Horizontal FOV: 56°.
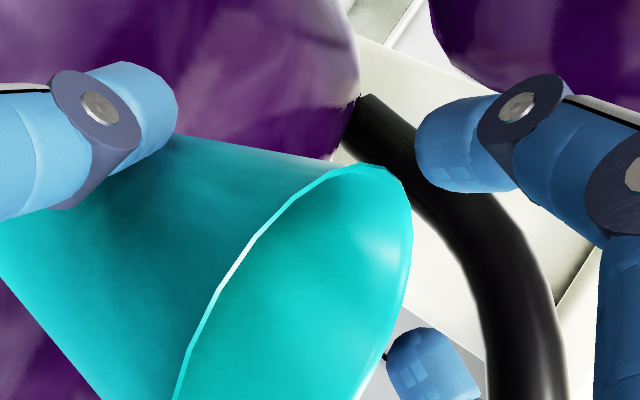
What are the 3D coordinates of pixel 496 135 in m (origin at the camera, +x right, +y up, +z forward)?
(0.029, 0.010, 0.098)

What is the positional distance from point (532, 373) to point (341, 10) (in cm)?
20.6

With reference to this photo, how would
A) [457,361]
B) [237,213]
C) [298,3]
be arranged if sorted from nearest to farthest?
[237,213], [457,361], [298,3]

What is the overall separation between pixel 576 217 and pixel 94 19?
163mm

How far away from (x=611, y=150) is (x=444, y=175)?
0.136 ft

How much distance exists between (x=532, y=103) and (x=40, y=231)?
3.59 inches

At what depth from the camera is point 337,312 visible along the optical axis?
145 mm

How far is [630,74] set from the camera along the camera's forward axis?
0.225 metres

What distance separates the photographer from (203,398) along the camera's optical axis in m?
0.134

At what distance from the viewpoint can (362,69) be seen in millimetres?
571

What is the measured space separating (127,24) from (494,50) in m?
0.137

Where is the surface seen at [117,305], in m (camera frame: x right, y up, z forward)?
(-0.032, -0.017, 0.095)

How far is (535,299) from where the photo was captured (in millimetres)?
315

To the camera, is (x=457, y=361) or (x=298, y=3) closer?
(x=457, y=361)

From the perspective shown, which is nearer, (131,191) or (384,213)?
(131,191)

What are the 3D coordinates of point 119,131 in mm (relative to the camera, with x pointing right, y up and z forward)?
(-31, 11, 95)

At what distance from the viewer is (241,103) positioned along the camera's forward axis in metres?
0.257

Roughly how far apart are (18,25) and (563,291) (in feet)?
1.273

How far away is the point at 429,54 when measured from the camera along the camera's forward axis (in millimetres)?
962

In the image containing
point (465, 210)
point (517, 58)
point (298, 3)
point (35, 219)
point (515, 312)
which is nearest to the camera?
point (35, 219)

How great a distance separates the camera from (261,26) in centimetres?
24.9

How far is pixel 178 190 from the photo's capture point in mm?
102

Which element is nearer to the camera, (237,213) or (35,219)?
(237,213)
